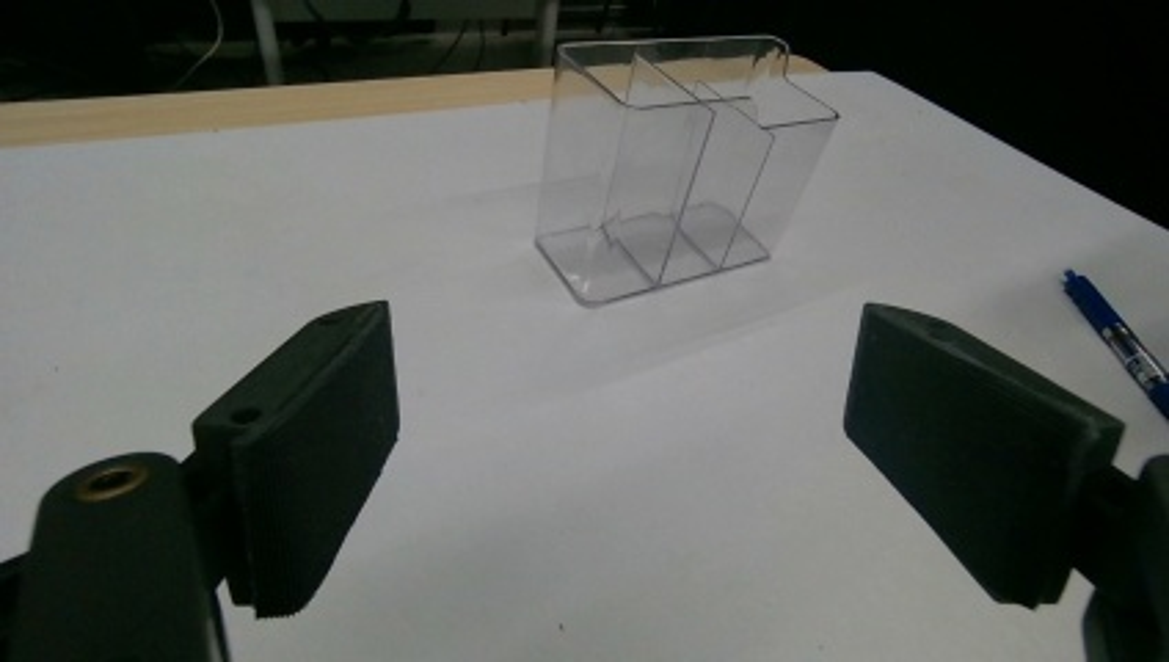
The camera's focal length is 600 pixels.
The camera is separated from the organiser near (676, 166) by 0.252 m.
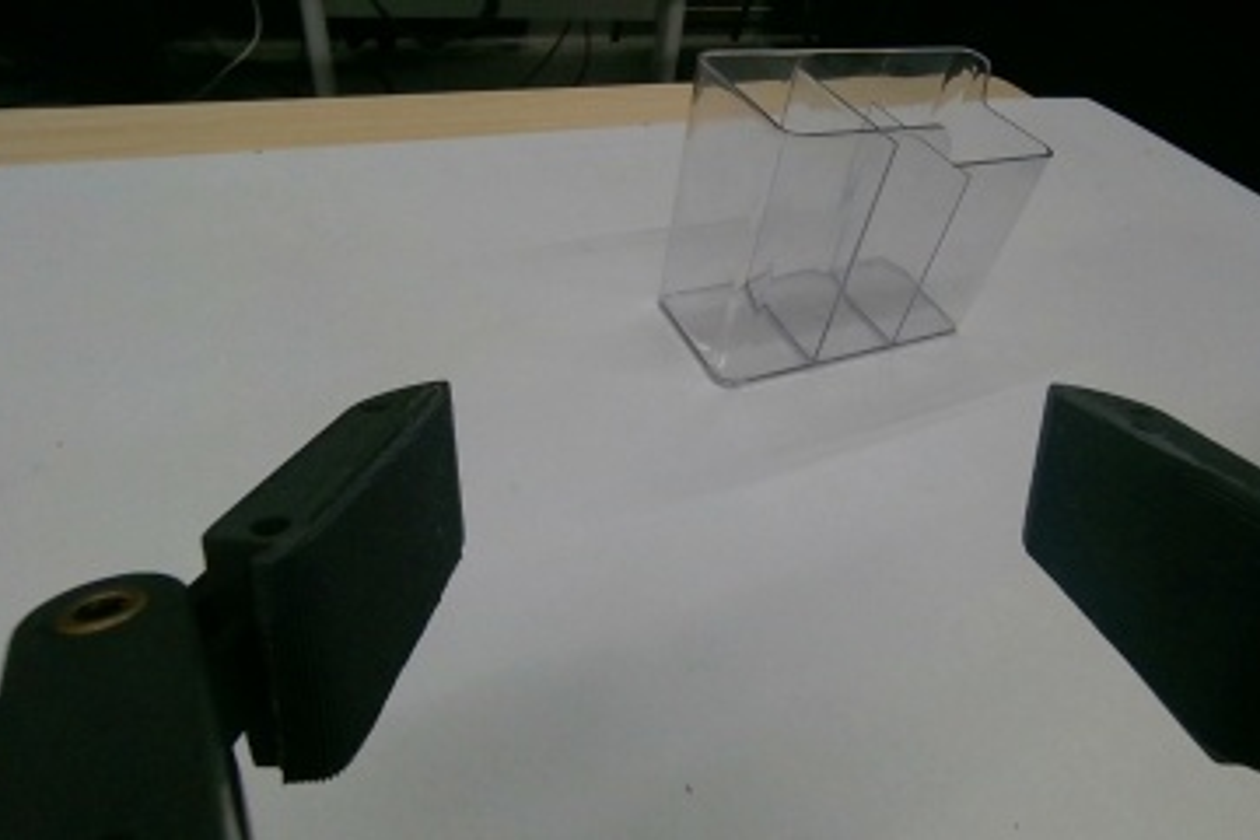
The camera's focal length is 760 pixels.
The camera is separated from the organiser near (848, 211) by 0.252 m.
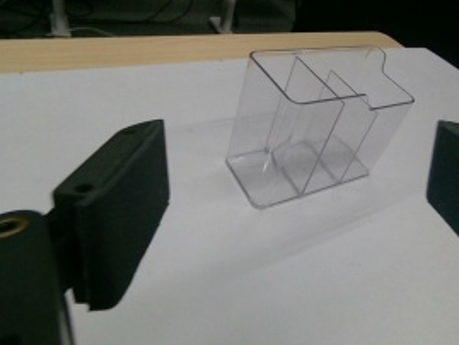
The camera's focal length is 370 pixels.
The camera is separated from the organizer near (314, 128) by 0.249 m.
